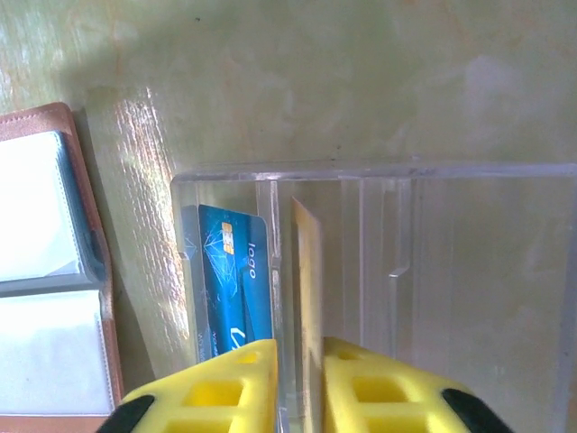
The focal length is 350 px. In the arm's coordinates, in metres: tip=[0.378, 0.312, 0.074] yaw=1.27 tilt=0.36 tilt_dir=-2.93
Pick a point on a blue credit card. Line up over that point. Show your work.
Blue credit card: at (230, 279)
Where the gripper would land: (320, 287)
Error right in the image ≈ -0.029 m
Error up in the image ≈ 0.011 m
Image right, in the arm's axes = (cos(yaw), sin(yaw)) = (cos(1.27), sin(1.27)) = (0.296, 0.955)
Image up, in the arm's axes = (-sin(yaw), cos(yaw)) = (-0.955, 0.296)
Move = error right × image right + error up × image up = -0.029 × (0.296, 0.955) + 0.011 × (-0.955, 0.296) = (-0.019, -0.024) m
Target = tip + move = (0.378, 0.312) + (-0.019, -0.024) = (0.359, 0.288) m
Distance to move = √((-0.019)² + (-0.024)²) = 0.031 m
Already lined up (within 0.02 m)? 0.031 ≥ 0.02, so no
